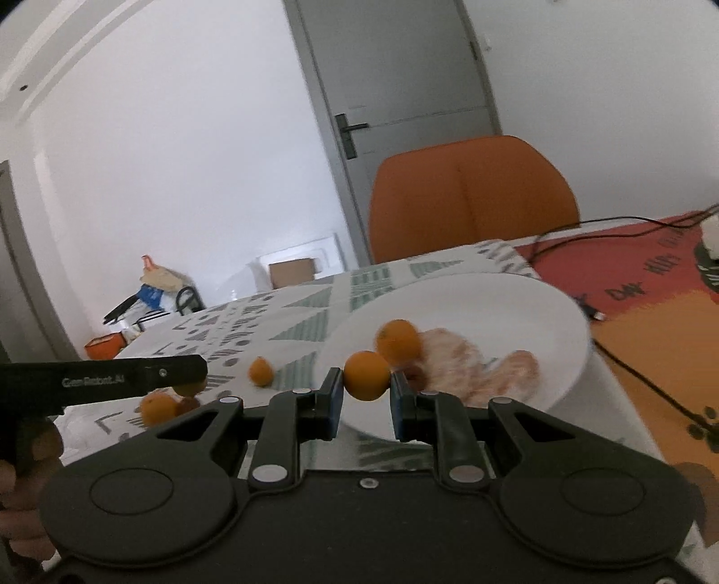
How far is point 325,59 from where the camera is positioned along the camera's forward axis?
53.11 inches

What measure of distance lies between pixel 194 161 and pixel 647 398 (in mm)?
2000

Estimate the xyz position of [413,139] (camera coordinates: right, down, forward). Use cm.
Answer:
(21.3, -77.4, 151.5)

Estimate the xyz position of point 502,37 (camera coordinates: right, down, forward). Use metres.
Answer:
(0.562, -1.102, 1.020)

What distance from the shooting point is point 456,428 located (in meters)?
0.074

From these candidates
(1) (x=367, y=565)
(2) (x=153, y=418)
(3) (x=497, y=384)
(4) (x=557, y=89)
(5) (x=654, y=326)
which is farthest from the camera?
(4) (x=557, y=89)

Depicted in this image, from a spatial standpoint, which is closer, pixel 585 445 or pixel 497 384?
pixel 585 445

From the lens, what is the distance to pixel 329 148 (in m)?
1.538

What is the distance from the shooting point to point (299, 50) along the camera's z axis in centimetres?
131.9

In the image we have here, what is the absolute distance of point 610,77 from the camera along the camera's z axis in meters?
0.565

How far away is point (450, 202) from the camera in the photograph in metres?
0.722

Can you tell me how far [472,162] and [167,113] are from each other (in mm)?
1735

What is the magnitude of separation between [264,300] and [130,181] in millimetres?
1840

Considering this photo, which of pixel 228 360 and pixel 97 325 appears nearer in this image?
pixel 228 360

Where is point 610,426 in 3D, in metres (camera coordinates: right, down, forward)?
(0.144, 0.077, 0.152)

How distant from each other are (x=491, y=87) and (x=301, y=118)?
3.195 feet

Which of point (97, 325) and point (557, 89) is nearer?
point (557, 89)

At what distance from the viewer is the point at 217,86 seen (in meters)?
1.400

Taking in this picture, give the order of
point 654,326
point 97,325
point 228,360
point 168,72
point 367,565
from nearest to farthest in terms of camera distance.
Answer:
point 367,565, point 654,326, point 228,360, point 168,72, point 97,325

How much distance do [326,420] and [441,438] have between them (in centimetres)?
3.5

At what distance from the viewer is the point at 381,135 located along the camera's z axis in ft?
4.964

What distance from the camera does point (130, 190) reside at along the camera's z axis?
1.617m

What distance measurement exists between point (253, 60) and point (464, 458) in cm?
190.6
